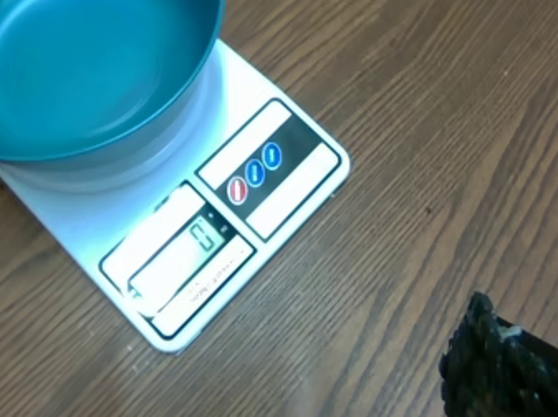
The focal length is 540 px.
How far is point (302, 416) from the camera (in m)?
0.274
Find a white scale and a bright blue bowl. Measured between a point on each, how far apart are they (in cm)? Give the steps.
White scale: pixel (171, 219), depth: about 29.6 cm
Bright blue bowl: pixel (48, 10), depth: about 32.5 cm
Offset across the image: about 14.4 cm
Depth offset = 32.5 - 29.6 = 2.9 cm
Total distance = sqrt(offset across the image^2 + depth offset^2) = sqrt(14.4^2 + 2.9^2) = 14.7 cm
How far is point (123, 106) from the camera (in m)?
0.306
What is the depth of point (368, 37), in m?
0.357
